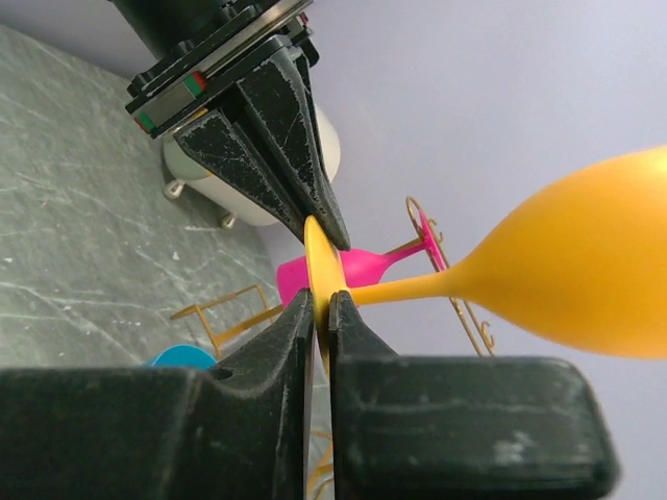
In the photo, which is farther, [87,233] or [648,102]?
[648,102]

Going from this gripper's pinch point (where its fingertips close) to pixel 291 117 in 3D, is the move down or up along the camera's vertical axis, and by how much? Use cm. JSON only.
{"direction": "up", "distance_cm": 6.5}

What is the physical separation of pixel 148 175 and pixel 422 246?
1.415 ft

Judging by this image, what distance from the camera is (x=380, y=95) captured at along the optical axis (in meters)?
0.762

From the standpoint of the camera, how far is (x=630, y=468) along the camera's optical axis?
0.651 m

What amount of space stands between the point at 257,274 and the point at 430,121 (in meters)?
0.424

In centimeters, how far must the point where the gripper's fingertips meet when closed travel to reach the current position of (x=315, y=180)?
4.5

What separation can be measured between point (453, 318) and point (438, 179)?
251 mm

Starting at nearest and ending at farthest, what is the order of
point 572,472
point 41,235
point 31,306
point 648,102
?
point 572,472, point 31,306, point 41,235, point 648,102

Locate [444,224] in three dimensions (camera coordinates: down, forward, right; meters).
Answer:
(-0.041, 0.739, 0.186)

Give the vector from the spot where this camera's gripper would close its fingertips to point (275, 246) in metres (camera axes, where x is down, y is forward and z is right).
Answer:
(-0.018, 0.695, -0.132)

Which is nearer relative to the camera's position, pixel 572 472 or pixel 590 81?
pixel 572 472

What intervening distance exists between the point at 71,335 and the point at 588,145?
2.485 feet

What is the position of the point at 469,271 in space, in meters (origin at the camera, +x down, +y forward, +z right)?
(0.010, 0.162, 0.051)

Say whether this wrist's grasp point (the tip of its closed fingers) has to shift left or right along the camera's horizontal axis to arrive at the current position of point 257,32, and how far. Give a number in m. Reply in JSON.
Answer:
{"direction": "left", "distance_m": 0.025}

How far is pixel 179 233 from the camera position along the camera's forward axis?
2.030 feet

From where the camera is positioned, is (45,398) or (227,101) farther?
(227,101)

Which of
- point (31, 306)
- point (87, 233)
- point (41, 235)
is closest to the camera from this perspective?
point (31, 306)

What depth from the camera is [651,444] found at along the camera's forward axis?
63.8cm

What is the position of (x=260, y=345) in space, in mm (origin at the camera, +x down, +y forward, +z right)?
(22, 93, -18)

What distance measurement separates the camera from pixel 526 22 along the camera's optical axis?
2.225 ft

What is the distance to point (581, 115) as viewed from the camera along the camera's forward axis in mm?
660

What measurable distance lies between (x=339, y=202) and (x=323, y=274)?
65.4 centimetres

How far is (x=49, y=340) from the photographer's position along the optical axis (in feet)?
1.238

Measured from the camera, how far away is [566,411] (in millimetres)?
31

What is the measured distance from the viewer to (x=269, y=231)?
2.779ft

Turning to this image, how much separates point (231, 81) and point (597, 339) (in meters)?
0.160
